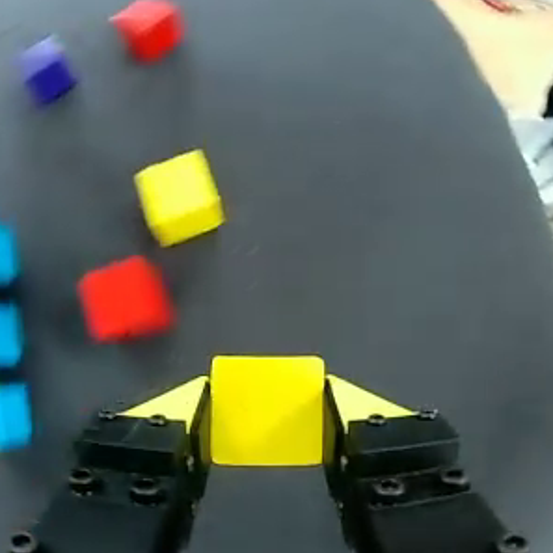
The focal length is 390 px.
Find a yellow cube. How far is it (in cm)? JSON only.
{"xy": [179, 196], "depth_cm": 18.2}
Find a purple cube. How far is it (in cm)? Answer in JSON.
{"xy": [43, 62], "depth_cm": 21.0}
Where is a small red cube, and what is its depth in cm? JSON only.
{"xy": [125, 298], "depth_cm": 16.8}
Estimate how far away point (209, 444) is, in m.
0.096
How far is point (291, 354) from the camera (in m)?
0.191
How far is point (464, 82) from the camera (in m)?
0.241
